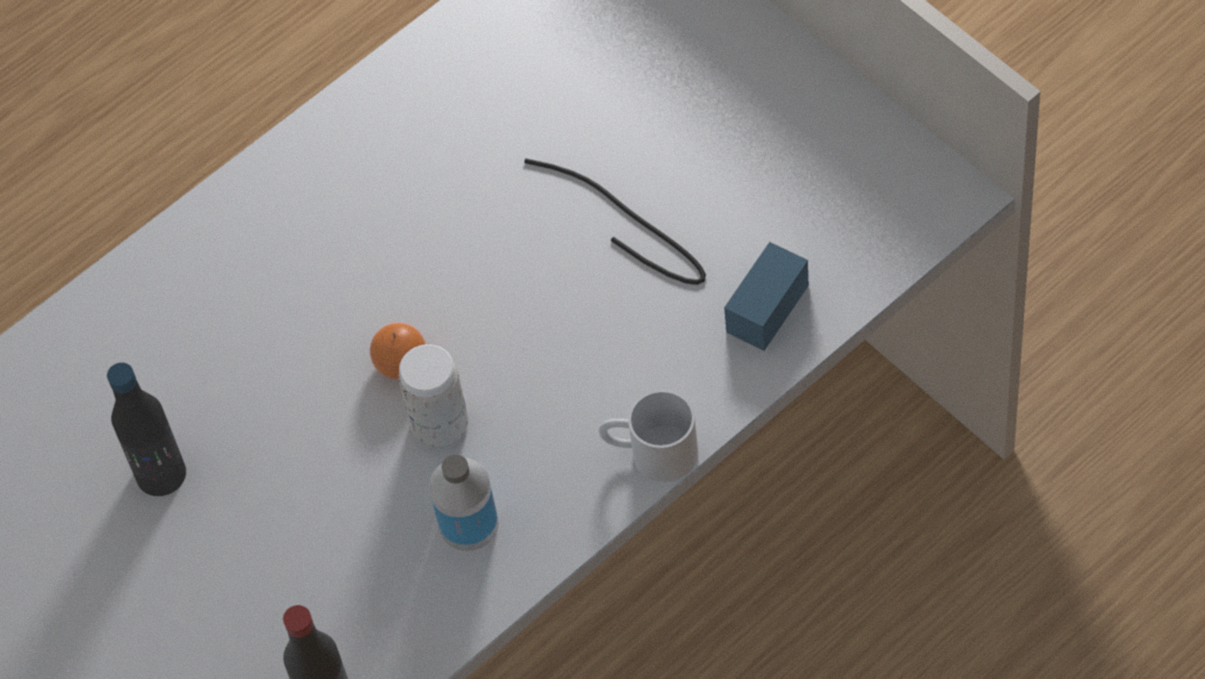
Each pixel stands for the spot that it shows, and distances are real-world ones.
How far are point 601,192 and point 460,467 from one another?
0.49m

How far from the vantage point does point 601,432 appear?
3600 mm

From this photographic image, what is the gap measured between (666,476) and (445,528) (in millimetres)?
262

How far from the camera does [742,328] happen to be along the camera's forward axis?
3.68 meters

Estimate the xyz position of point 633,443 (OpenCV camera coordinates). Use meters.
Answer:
(0.035, 0.118, 3.584)

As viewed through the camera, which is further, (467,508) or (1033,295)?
(1033,295)

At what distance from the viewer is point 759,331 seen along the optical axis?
144.25 inches

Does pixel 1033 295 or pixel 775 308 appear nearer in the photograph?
pixel 775 308

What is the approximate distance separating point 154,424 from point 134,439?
0.091ft

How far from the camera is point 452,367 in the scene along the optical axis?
11.705ft

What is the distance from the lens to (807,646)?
4.20m

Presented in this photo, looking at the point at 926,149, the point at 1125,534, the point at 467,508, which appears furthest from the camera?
the point at 1125,534

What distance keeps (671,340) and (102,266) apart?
707 mm

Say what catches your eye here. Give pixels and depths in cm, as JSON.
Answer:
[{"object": "bottle", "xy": [145, 434], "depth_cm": 354.1}]

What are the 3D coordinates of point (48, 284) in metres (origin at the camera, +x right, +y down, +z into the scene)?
(-0.809, -0.080, 4.587)

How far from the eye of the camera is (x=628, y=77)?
3.92 metres

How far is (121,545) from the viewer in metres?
3.63

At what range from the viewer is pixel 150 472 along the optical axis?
142.12 inches
